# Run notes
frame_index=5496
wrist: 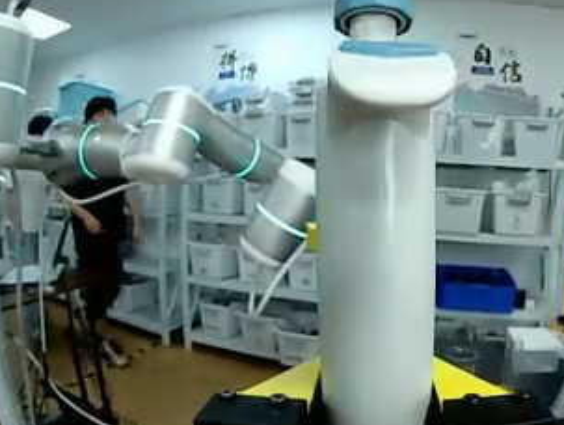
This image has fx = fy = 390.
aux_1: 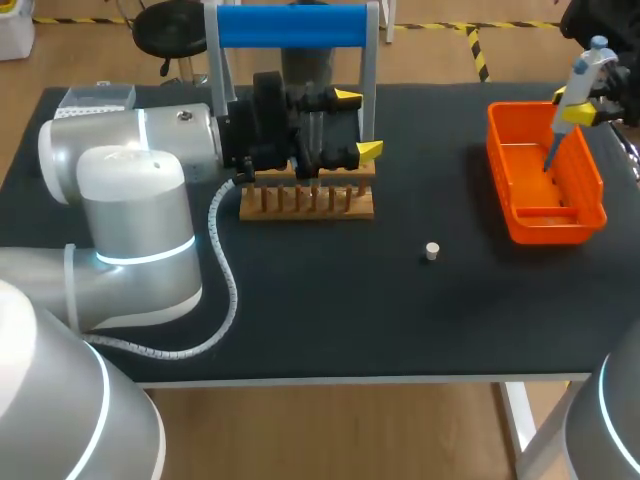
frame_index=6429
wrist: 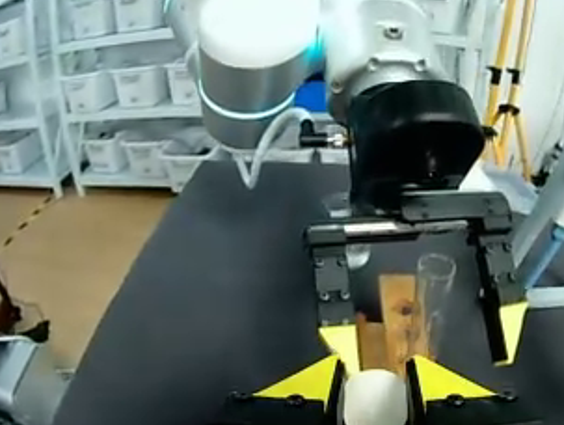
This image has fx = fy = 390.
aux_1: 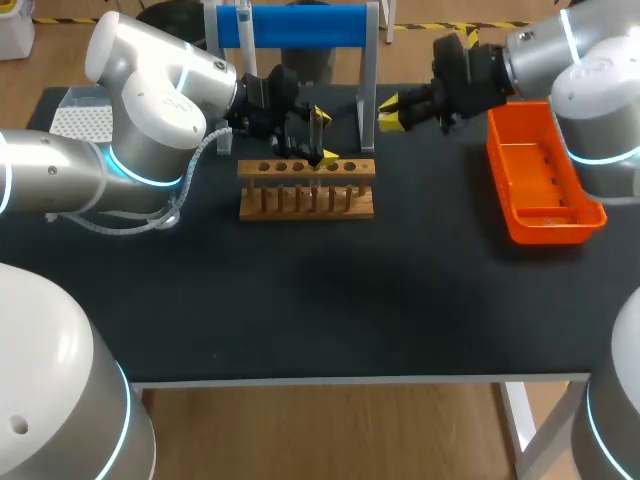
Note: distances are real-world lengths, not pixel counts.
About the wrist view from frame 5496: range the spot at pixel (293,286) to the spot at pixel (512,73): 2.05m
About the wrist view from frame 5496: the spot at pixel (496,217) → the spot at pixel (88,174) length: 1.84m
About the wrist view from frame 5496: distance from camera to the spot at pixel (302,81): 2.27m
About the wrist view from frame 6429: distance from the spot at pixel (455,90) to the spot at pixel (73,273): 1.95m
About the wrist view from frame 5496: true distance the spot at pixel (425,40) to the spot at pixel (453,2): 0.38m
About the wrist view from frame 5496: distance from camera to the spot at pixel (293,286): 2.37m
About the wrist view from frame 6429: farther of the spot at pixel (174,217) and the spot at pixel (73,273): the spot at pixel (73,273)
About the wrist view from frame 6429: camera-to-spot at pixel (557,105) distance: 2.08m
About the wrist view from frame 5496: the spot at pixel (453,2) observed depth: 2.37m
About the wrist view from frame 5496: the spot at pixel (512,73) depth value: 2.22m
